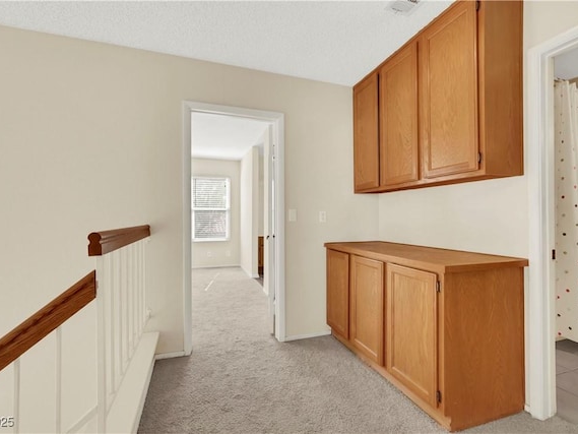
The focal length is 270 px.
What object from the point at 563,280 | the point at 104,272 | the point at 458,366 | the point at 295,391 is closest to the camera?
the point at 104,272

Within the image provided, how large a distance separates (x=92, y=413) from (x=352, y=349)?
187 cm

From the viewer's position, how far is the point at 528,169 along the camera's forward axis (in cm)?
167

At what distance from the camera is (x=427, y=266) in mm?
1596

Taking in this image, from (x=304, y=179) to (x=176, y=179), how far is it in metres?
1.19

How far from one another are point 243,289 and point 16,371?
3666 mm

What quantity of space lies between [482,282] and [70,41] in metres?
3.30

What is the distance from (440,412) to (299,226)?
170cm

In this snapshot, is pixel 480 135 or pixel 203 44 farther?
pixel 203 44

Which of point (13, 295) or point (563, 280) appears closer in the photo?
point (13, 295)

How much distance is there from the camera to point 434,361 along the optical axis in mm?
1563

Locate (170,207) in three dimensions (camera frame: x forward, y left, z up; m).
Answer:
(2.30, 1.02, 0.08)

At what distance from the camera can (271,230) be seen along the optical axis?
9.32 feet

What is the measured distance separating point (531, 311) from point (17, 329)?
248cm

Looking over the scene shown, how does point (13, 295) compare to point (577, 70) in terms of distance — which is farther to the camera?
point (577, 70)

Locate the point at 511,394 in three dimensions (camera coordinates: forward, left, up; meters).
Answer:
(1.66, -1.31, -1.05)

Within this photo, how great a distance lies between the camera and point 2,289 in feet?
6.23

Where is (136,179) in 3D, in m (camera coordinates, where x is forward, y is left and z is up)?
(2.20, 1.25, 0.31)

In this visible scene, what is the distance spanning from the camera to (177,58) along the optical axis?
232cm

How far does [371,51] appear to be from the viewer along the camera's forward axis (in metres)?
2.29

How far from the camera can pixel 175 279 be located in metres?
2.31

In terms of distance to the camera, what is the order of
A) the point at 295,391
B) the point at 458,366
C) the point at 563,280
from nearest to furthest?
the point at 458,366, the point at 295,391, the point at 563,280

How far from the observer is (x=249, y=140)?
4.89m
